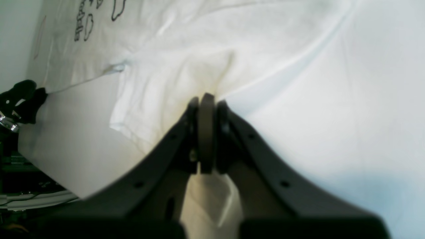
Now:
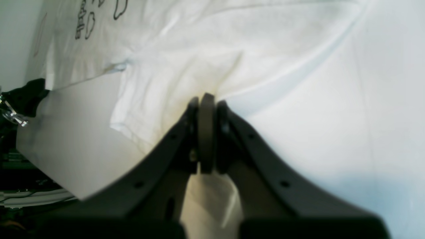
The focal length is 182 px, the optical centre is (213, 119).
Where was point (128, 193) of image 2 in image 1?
on the gripper
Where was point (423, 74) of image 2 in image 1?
[417, 68]
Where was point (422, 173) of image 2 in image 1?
[418, 166]
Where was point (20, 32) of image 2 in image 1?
[21, 36]
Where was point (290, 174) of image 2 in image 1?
on the gripper
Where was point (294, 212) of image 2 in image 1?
on the gripper
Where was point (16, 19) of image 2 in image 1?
[17, 23]
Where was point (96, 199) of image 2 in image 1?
on the gripper
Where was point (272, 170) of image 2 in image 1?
on the gripper
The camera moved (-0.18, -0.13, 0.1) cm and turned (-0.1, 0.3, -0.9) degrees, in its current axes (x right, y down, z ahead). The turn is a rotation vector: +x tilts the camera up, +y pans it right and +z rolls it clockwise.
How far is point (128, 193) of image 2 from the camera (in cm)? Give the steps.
In image 1: it moves with the camera, so can't triangulate
Depth ≈ 5.5 cm
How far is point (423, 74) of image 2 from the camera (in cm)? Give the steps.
In image 1: (417, 68)
Lens distortion: too large to triangulate
Depth ≈ 7.7 cm
